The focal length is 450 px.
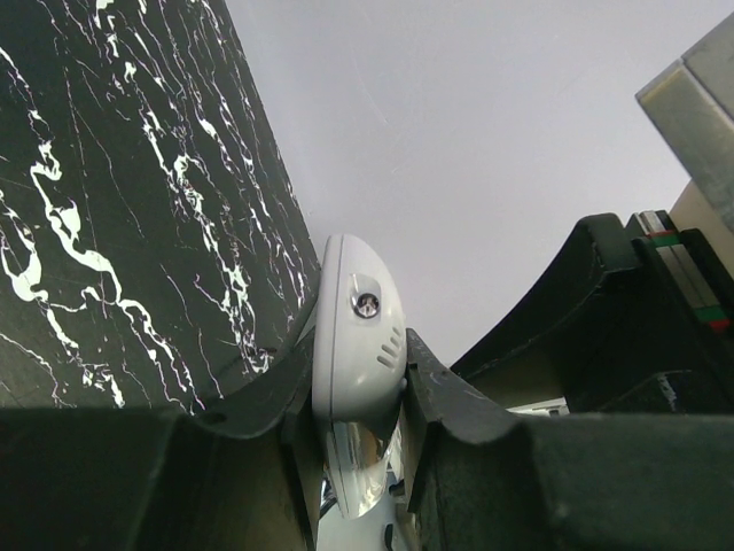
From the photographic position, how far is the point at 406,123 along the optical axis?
25.53 inches

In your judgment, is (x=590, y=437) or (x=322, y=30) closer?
(x=590, y=437)

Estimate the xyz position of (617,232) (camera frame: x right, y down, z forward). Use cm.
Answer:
(7.0, -1.3, 12.4)

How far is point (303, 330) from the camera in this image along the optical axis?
565 millimetres

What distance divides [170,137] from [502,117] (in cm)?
45.3

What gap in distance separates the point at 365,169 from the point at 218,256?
13.40 inches

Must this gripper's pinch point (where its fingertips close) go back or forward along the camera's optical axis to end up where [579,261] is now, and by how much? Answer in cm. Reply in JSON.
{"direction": "back", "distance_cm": 2.0}

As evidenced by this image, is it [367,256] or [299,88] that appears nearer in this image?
[367,256]

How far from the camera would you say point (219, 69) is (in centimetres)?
49.5

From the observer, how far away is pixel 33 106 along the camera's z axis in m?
0.250

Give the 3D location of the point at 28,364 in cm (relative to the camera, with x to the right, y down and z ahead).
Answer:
(-16.5, 4.1, 21.4)

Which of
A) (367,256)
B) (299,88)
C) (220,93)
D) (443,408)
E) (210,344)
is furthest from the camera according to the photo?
(299,88)

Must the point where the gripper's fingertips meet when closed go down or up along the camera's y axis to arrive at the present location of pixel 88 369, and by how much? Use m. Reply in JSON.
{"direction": "down", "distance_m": 0.030}

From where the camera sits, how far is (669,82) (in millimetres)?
81

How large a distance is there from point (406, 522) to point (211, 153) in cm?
67.5

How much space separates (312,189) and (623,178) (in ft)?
1.507

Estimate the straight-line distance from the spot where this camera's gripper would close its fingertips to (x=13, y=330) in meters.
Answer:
0.179

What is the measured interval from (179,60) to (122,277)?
24.1cm

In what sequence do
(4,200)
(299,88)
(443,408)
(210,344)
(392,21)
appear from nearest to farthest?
1. (443,408)
2. (4,200)
3. (210,344)
4. (392,21)
5. (299,88)

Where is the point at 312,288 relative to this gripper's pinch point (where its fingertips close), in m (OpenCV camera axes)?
(-0.077, -0.007, 0.480)

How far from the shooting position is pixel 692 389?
98mm

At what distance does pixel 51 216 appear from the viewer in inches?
9.63

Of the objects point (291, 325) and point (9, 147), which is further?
point (291, 325)

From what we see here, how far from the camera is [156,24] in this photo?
0.389 metres

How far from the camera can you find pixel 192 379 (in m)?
0.331

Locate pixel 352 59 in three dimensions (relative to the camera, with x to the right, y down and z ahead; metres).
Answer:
(-0.022, -0.308, 0.621)

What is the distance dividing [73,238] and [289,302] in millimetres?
298
